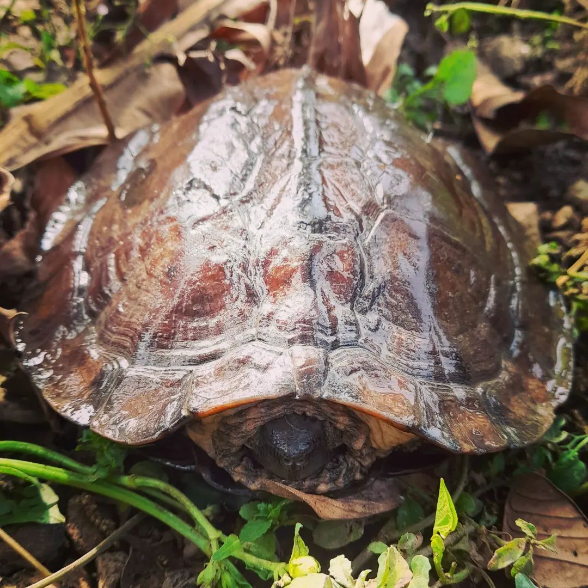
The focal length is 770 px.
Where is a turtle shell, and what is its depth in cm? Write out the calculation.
Position in the image: (292, 275)
Edges: (44, 255), (559, 300)
Size in pixels = √((559 − 44)² + (300 − 255)²) = 517 px
Physical size ≈ 13.0 cm
Distance = focal length × physical size ÷ size in pixels = 770 × 13.0 ÷ 517 = 19.4 cm
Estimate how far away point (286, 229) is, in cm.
18.7
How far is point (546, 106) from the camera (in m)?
0.248
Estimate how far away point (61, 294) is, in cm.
21.2
